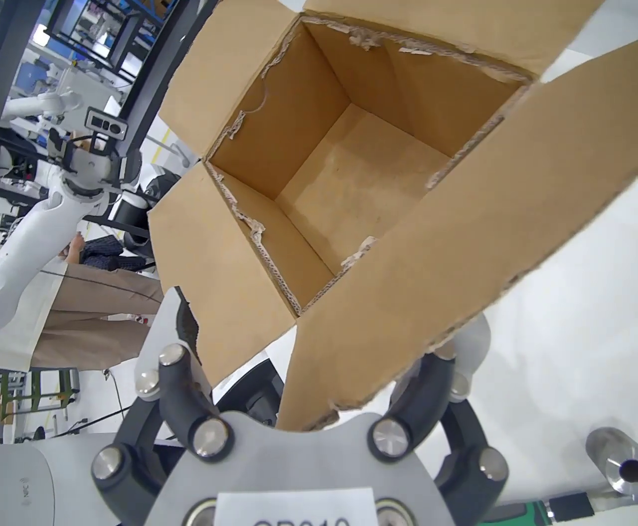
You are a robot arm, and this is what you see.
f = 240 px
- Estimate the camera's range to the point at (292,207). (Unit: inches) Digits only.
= 17.2
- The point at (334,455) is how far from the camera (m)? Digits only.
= 0.055
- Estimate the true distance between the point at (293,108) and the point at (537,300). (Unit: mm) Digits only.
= 395
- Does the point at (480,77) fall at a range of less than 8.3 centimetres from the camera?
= Nope
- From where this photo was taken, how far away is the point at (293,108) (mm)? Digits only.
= 353
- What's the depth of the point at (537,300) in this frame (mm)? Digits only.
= 239
